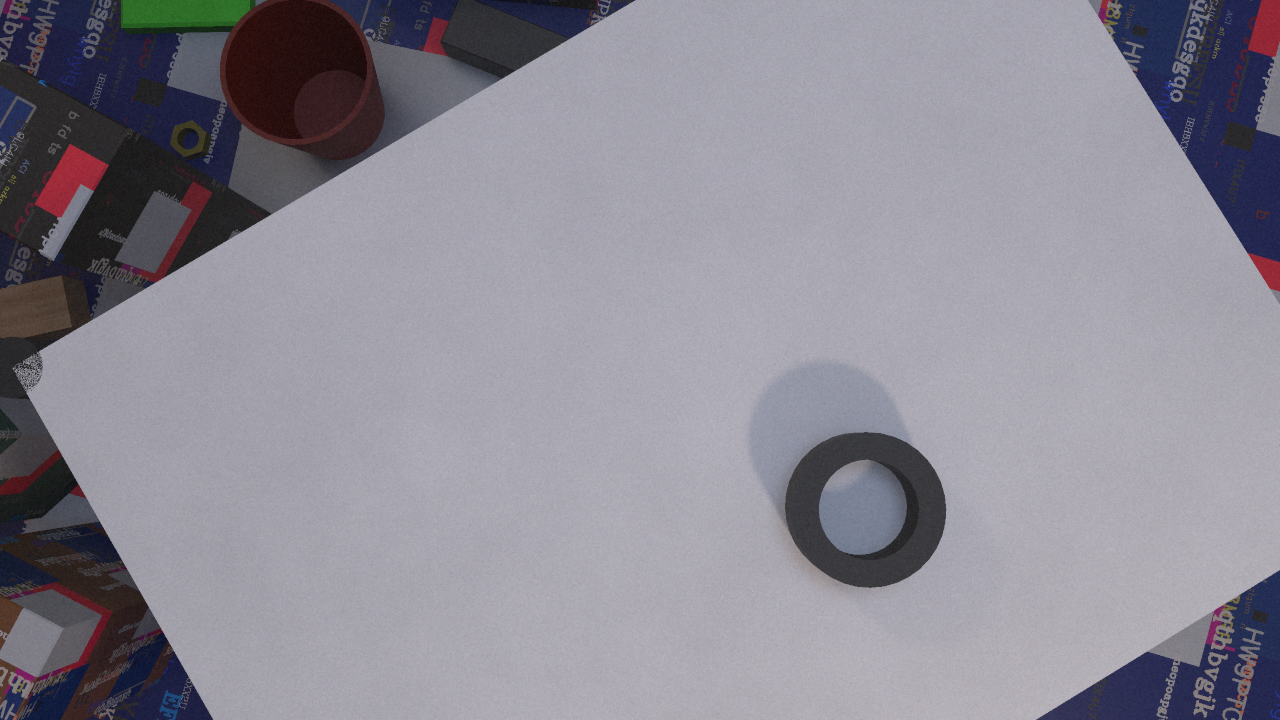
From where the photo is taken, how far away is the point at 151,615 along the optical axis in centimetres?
67.6

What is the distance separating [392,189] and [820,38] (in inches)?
6.08

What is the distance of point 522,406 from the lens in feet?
1.442

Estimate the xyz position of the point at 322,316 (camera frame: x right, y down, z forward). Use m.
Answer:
(-0.107, -0.015, 0.441)

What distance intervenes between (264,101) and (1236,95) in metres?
0.563

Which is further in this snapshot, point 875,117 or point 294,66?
point 294,66

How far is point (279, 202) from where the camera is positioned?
0.770 metres

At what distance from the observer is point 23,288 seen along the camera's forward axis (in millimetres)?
738

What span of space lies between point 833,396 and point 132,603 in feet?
1.268

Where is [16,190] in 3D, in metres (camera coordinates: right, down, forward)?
(-0.227, -0.062, 0.476)

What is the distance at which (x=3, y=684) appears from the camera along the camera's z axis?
55.9cm

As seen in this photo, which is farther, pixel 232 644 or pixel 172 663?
pixel 172 663

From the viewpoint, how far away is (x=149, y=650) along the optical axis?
27.72 inches

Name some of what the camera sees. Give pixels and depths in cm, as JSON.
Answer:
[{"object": "cup", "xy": [303, 78], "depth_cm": 76.4}, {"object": "nut", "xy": [180, 137], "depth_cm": 76.7}]

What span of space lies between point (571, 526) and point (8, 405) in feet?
1.144

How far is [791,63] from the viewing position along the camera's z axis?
17.57 inches

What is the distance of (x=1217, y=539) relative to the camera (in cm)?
43.7

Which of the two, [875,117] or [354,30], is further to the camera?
[354,30]
